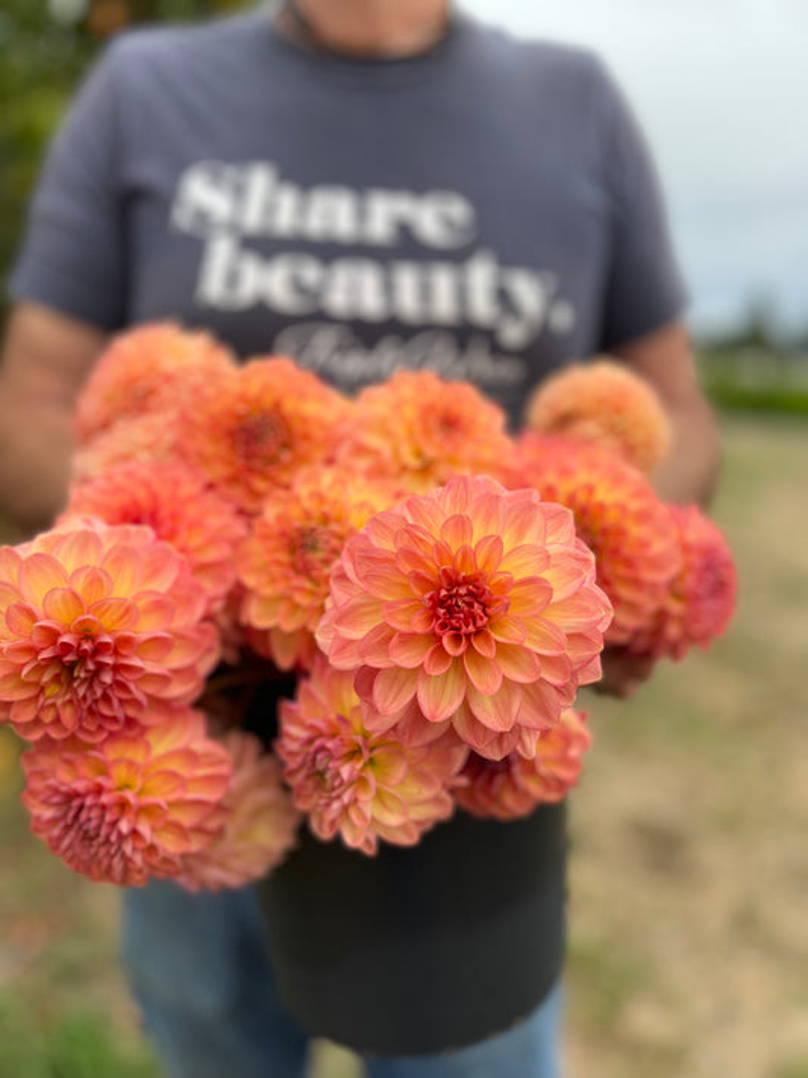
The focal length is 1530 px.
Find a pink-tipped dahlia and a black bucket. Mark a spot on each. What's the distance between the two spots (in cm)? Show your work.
Pink-tipped dahlia: at (469, 613), depth ≈ 76.4 cm
Black bucket: at (420, 933), depth ≈ 98.4 cm
Gap across the image ≈ 21.7 cm
Depth gap = 98.4 − 76.4 = 22.0 cm
Total distance = √(gap across the image² + depth gap²) = √(21.7² + 22.0²) = 30.9 cm
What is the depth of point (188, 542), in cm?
88.3
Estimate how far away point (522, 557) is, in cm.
76.7
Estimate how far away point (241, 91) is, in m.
1.423
